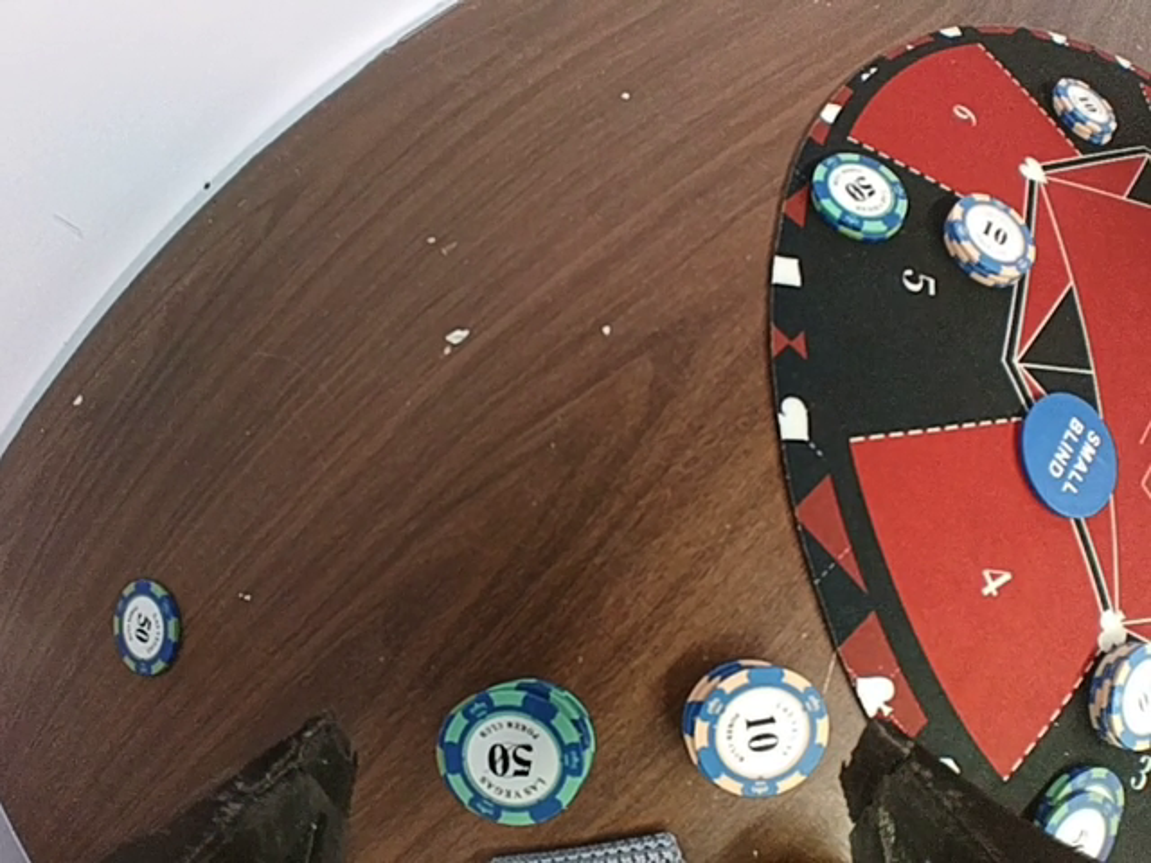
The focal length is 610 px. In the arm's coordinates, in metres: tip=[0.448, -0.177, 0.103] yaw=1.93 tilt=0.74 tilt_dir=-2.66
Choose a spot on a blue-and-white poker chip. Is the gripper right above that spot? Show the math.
Blue-and-white poker chip: at (1069, 448)
Spot straight below the gripper: (629, 703)
Offset right in the picture ≈ 0.168 m
Offset up in the picture ≈ 0.077 m
Picture right, in the arm's axes = (cos(yaw), sin(yaw)) = (cos(1.93), sin(1.93)) = (-0.352, 0.936)
Picture up, in the arm's axes = (-sin(yaw), cos(yaw)) = (-0.936, -0.352)
Move = offset right × picture right + offset up × picture up = 0.168 × (-0.352, 0.936) + 0.077 × (-0.936, -0.352) = (-0.131, 0.130) m
Goal = tip + move = (0.448, -0.177) + (-0.131, 0.130) = (0.317, -0.047) m
Length of the move = √((-0.131)² + 0.130²) = 0.185 m
Lined up (within 0.02 m)? 0.185 ≥ 0.02, so no
